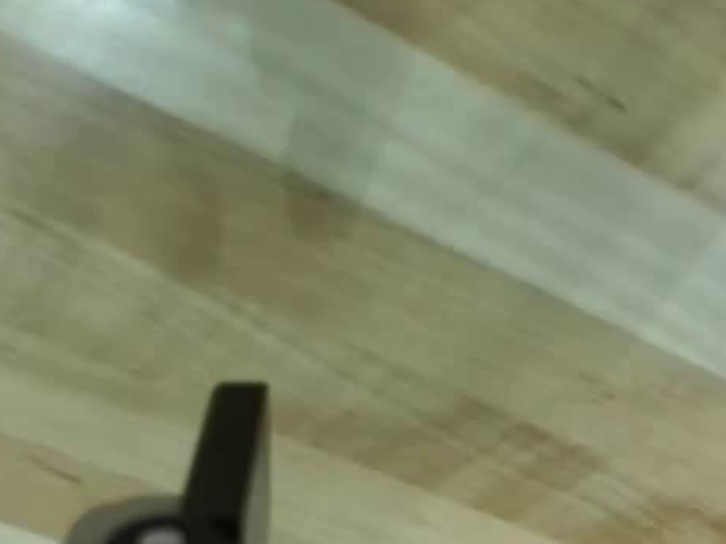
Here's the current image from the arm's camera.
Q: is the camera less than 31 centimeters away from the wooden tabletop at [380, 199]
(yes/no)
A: Yes
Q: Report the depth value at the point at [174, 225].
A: Maybe 16.9 centimeters.
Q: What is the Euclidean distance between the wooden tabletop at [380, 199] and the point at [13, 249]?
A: Approximately 5.6 centimeters.
